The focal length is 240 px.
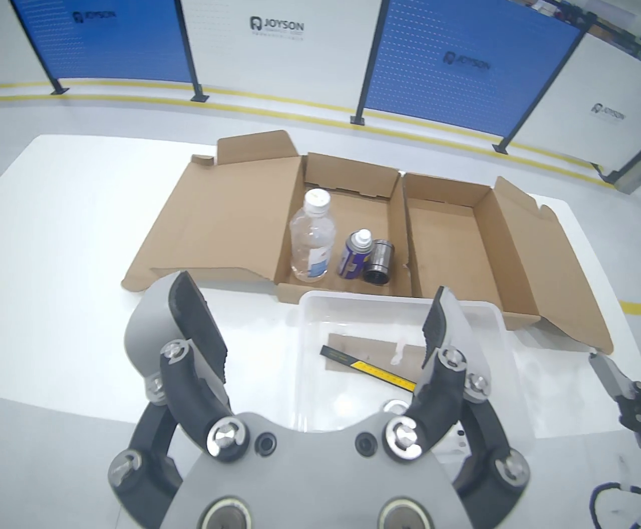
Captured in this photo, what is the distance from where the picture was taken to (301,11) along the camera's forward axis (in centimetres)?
159.9

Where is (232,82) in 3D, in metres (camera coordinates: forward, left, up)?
(2.071, 0.754, 1.734)

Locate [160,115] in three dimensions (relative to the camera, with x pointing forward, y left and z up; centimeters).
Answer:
(202.5, 138.1, 141.4)

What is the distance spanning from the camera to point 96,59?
6.211 ft

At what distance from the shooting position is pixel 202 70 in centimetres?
199.2

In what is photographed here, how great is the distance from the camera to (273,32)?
1725mm

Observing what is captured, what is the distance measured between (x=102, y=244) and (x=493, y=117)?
2.941 metres

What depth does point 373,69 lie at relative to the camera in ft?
6.175

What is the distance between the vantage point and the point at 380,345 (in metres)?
0.400

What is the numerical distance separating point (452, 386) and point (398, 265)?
0.386 meters

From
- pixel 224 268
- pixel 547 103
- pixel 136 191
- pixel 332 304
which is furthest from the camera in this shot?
pixel 547 103

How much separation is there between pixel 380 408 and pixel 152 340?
1.163 feet

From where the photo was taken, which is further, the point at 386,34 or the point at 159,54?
the point at 159,54

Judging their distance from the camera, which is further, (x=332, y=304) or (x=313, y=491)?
(x=332, y=304)

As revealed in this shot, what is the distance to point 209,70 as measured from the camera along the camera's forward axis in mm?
1987

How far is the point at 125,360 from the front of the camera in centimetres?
35.0

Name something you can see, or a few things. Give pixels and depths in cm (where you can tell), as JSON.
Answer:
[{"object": "metal cylinder", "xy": [377, 261], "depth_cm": 42.2}, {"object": "clear bottle", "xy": [312, 241]}, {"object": "blue spray can", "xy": [357, 254], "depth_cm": 38.0}, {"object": "brown sheet", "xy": [361, 349], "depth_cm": 39.3}]

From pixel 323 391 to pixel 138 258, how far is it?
0.395m
